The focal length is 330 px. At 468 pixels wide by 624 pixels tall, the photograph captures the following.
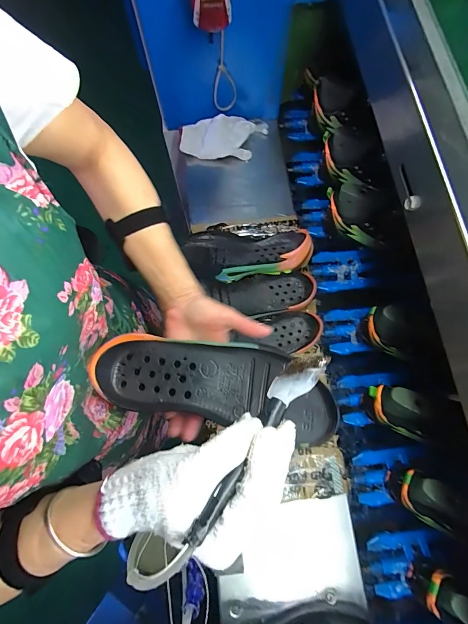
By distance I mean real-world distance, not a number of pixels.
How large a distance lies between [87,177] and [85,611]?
1.088 metres

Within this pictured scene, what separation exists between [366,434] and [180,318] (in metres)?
0.640

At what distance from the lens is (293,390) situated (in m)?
0.270

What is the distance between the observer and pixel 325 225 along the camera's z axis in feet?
2.529

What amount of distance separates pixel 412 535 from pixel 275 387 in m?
0.546

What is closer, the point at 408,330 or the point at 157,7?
the point at 408,330

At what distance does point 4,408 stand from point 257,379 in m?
0.242

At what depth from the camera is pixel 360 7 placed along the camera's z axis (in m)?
0.562

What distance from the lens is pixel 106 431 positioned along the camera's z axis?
0.348 meters

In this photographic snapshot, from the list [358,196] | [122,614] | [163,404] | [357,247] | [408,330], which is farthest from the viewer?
[122,614]

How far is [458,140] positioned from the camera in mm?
336

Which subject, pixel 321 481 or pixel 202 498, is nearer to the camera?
pixel 202 498

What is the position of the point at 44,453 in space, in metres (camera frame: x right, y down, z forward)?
(-0.137, 0.102, 0.242)

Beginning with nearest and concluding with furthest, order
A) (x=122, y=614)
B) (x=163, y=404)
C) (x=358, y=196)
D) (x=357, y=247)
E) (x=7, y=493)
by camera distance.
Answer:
(x=7, y=493)
(x=163, y=404)
(x=358, y=196)
(x=357, y=247)
(x=122, y=614)

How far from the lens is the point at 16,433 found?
216 mm

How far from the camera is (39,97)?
0.243 metres

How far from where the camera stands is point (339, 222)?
0.714 m

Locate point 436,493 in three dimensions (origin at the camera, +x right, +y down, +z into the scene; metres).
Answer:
(0.302, 0.271, 0.500)

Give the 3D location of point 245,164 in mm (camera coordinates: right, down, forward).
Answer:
(27, -355, 806)

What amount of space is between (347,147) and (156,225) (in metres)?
0.516

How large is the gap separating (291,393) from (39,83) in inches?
11.59

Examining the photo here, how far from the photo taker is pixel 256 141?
2.700 ft
